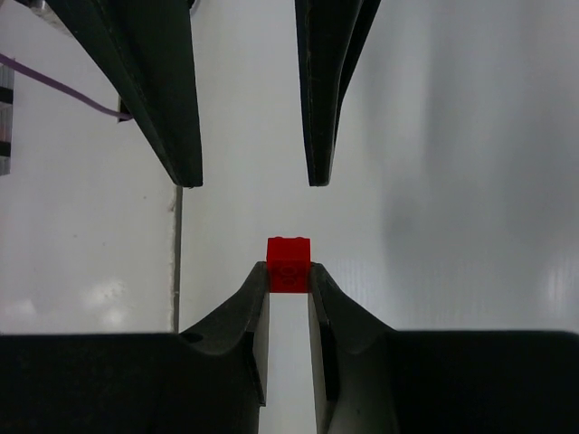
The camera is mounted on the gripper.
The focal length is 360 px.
- For this image, determine the depth of the spot at (261, 42).
- approx. 14 inches
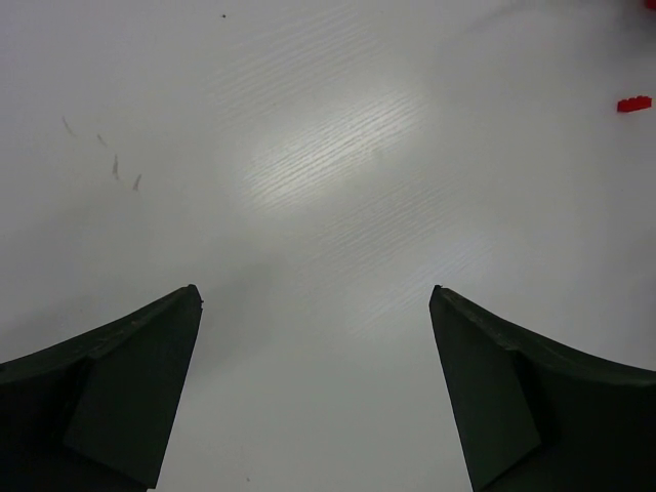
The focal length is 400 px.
- For this image, determine the depth of the spot at (367, 176).
- approx. 13 inches
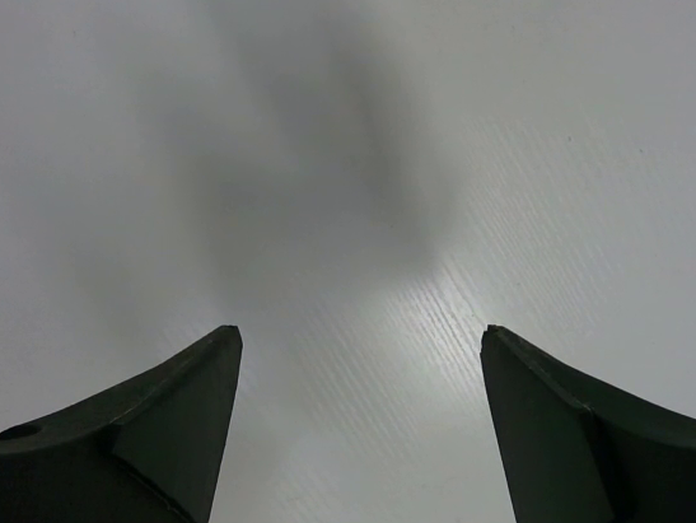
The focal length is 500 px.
- For this image, determine the depth of the spot at (26, 33).
- approx. 10 inches
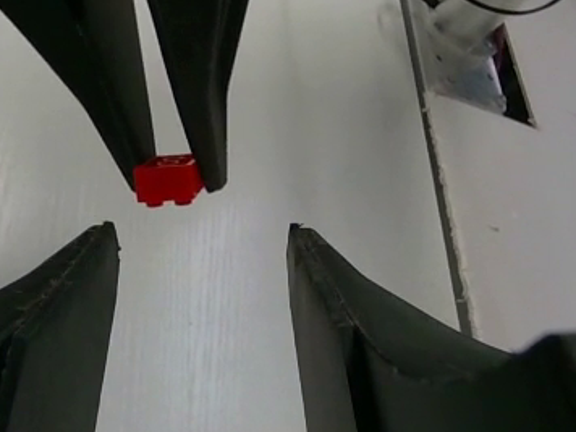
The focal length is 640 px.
- For this image, determine the depth of the spot at (334, 324).
- approx. 4 inches
